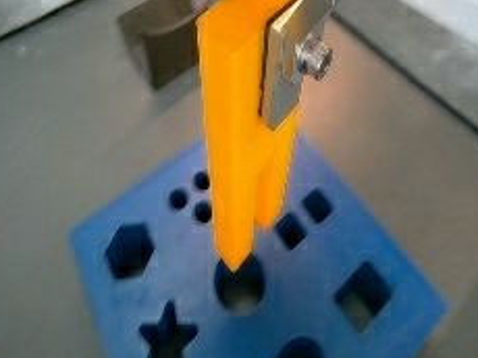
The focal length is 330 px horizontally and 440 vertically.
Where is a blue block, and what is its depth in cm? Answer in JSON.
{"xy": [327, 313], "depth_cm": 25.0}
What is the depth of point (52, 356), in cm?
28.6
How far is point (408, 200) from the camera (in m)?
0.353
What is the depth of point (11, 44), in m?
0.505
